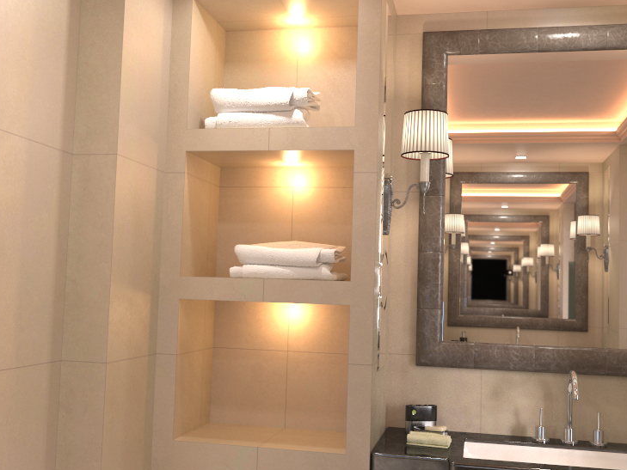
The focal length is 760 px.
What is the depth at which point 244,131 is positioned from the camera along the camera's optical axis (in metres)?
2.66

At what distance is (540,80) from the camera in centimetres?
293

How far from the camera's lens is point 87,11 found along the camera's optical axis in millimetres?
2409

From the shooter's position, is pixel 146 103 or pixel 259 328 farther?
pixel 259 328

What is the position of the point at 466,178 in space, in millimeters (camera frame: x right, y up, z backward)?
(594, 220, -2962)

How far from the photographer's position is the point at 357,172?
2.57m

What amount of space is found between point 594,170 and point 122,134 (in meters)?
1.72

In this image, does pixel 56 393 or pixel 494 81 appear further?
pixel 494 81

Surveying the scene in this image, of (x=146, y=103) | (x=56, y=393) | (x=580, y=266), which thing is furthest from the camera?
(x=580, y=266)

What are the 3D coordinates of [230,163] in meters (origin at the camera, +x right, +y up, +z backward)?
(-0.32, 0.28, -2.95)

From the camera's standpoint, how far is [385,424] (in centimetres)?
293

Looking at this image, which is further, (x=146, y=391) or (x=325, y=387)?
(x=325, y=387)

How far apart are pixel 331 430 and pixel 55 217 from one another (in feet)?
4.29

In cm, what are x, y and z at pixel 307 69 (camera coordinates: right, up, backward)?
(-2, 66, -302)

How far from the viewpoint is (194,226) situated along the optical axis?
2.80m

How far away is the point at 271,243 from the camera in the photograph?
280 centimetres

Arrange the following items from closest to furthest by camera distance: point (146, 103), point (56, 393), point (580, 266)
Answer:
point (56, 393)
point (146, 103)
point (580, 266)

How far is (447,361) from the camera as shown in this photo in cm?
291

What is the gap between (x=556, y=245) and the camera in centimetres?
288

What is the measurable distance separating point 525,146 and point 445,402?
1030 mm

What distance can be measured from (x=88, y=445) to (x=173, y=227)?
0.79 m

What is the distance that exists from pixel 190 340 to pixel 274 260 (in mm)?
451

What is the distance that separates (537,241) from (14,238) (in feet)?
6.07
